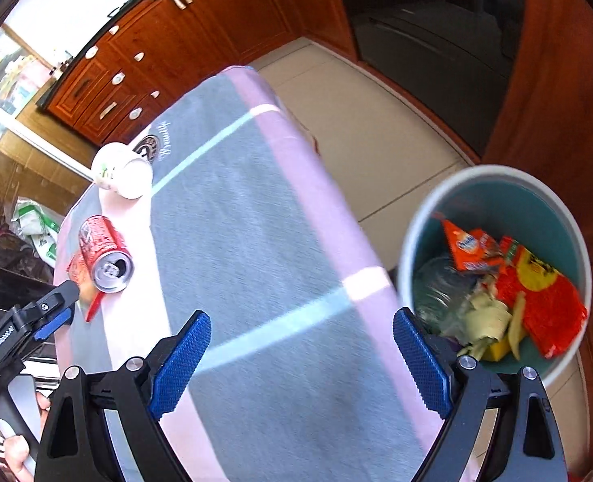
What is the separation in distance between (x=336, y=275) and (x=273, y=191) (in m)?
0.085

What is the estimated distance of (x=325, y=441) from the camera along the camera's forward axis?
0.125 m

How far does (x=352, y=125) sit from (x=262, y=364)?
840 millimetres

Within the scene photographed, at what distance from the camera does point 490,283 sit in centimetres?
25.1

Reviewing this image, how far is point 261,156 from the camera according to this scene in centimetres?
21.3

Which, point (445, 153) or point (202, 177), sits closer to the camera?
point (202, 177)

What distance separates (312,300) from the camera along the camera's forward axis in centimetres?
16.0

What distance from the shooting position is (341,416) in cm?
12.8

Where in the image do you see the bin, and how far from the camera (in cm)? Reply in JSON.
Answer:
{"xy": [419, 227], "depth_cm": 20.1}

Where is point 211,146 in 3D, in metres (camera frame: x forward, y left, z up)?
(0.249, 0.093, 0.104)

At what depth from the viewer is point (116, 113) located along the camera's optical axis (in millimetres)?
909

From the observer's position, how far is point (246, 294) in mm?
179

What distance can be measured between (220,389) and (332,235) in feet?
0.478

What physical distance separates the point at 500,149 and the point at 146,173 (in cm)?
67.3

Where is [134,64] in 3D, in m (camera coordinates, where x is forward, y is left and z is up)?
(0.757, 0.764, 0.832)

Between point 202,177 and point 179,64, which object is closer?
point 202,177

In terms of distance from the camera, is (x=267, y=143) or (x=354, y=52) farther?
(x=354, y=52)

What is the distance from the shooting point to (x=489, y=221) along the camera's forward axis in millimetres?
255
